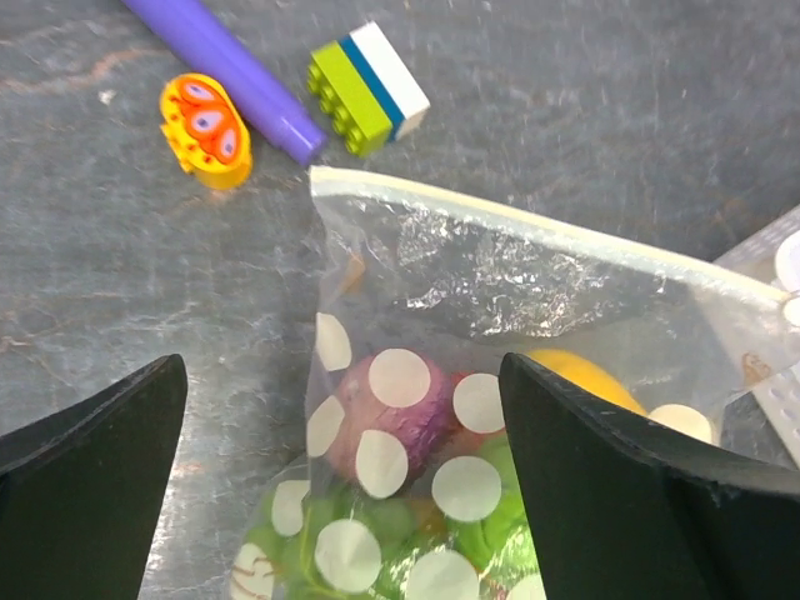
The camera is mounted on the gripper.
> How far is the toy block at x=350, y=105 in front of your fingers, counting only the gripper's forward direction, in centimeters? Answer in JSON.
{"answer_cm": 21.9}
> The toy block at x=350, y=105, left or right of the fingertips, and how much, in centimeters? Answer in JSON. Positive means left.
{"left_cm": -0.4}
